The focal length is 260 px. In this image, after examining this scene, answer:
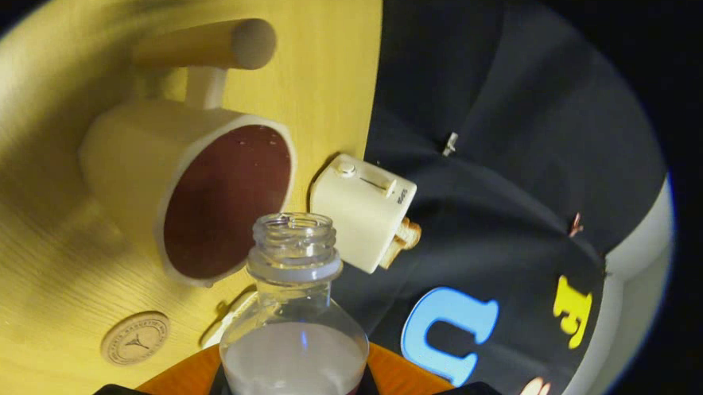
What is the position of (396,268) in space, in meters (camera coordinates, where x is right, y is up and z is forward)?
(0.137, -0.230, 0.728)

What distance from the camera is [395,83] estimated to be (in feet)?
3.098

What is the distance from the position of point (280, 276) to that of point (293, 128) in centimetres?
28.4

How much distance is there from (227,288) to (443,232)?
70.2 centimetres

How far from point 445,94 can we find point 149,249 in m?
1.049

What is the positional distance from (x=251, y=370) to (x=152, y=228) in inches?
2.71

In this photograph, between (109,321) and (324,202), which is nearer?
(109,321)

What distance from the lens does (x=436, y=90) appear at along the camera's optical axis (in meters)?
0.891

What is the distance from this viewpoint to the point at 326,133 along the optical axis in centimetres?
42.8

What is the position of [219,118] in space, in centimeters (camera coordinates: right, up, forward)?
(-3.9, 3.0, 7.0)

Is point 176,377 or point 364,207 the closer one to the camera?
point 176,377

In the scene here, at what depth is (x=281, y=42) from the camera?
0.729ft

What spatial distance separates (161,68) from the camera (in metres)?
0.120

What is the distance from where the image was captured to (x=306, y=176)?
1.400ft

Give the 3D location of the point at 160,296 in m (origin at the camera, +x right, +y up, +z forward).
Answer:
(-0.190, -0.110, 0.192)

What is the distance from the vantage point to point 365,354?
9.0 cm

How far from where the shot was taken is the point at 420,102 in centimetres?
95.8

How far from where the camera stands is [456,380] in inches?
20.29

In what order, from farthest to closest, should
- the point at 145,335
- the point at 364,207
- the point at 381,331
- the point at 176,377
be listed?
1. the point at 381,331
2. the point at 364,207
3. the point at 145,335
4. the point at 176,377

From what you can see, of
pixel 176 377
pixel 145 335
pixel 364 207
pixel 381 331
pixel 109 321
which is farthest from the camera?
pixel 381 331

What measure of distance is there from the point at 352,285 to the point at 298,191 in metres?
0.397

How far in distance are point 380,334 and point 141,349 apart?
1.892 ft

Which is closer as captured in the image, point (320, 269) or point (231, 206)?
point (320, 269)
